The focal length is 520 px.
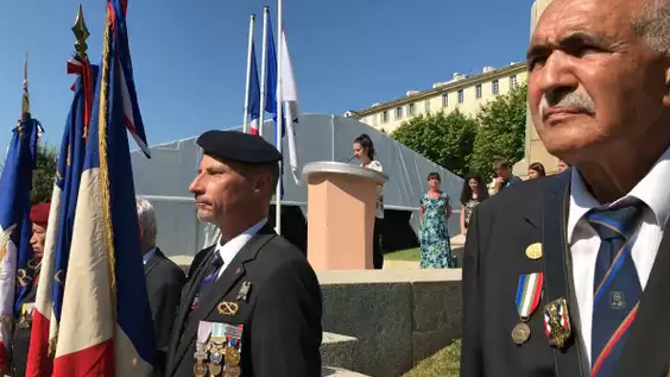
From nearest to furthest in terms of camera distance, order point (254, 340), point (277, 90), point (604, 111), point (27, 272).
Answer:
point (604, 111) → point (254, 340) → point (27, 272) → point (277, 90)

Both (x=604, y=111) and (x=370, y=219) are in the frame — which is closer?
(x=604, y=111)

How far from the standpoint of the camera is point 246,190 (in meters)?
2.59

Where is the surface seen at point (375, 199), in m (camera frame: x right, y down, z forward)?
(0.56, 0.15, 7.11)

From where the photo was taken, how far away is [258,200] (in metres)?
2.63

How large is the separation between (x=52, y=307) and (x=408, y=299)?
10.2 ft

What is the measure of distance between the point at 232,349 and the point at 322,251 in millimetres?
4788

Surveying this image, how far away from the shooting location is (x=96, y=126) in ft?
8.89

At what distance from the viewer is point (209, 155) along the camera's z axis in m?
2.59

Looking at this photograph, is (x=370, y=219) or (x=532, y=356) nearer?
(x=532, y=356)

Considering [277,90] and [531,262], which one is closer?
[531,262]

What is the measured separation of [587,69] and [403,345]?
417 centimetres

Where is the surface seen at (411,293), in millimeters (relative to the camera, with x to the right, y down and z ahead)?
(740, 1008, 4977)

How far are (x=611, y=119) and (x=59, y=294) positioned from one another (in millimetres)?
2774

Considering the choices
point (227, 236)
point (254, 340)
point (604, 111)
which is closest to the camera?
point (604, 111)

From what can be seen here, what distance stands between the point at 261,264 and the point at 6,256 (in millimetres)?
3005

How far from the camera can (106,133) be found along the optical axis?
2.67 m

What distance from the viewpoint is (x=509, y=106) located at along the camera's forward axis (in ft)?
129

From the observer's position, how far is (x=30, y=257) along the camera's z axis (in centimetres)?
435

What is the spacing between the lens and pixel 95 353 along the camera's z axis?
2.38 meters

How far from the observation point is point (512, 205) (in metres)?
1.48

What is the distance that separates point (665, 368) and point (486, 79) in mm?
72387

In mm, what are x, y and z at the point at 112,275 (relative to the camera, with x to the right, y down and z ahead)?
(-1076, 419, 2511)
